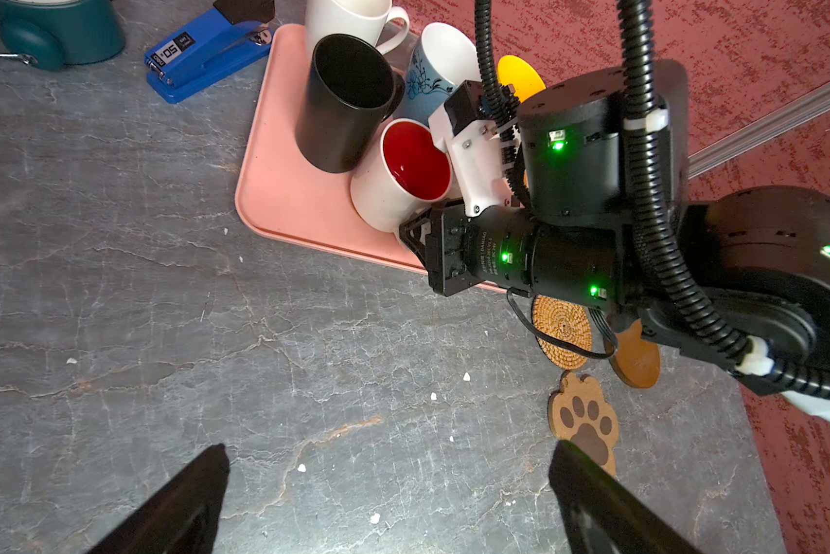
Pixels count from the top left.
- In gripper-forward terms, how far away is the tray at column 290, row 201 from the tips? Tell me briefly.
- 28.0 centimeters from the fingertips.
- Need the left-right offset of the tray at column 290, row 201 wrt the fingertips. Tell me briefly.
- Close to 10.0 centimeters to the left.
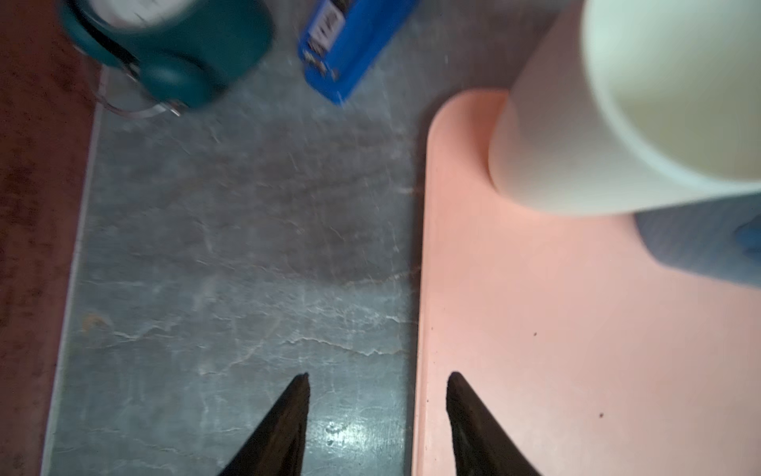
- In gripper-forward terms, how far away is the teal clock at column 165, row 44 from the tips? Tell me briefly.
- 11.0 centimeters from the fingertips.
- Need the left-right offset of the teal clock at column 165, row 44 wrt the fingertips. Tell me briefly.
- Close to 11.1 centimeters to the left.
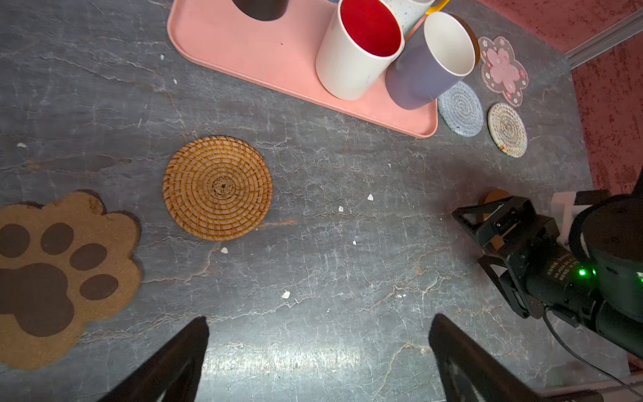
- In gripper-forward terms, how far away is the rattan coaster at column 216, row 188 from the tips? Tell me briefly.
- 16.0 centimeters from the fingertips.
- Need the left-right offset of the rattan coaster at column 216, row 188 wrt the fingertips. Tell me briefly.
- Close to 10.6 centimeters to the left.
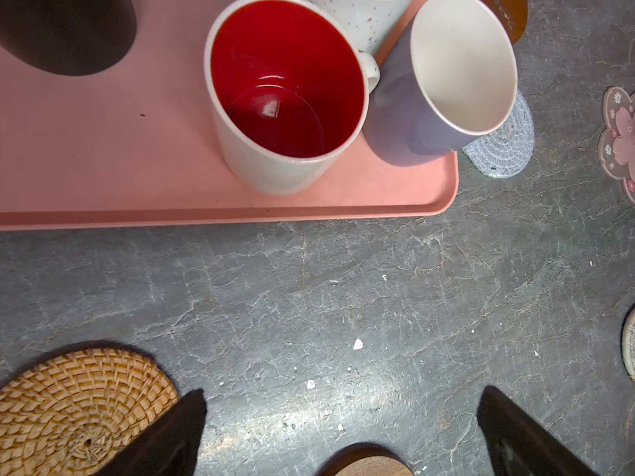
- In gripper-forward terms, how far away is the red-lined mug at column 288, row 85 from the tips? Tell me briefly.
- 17.6 centimeters from the fingertips.
- Need the left-right offset of the red-lined mug at column 288, row 85 wrt the fingertips. Tell me briefly.
- Close to 3.7 centimeters to the left.
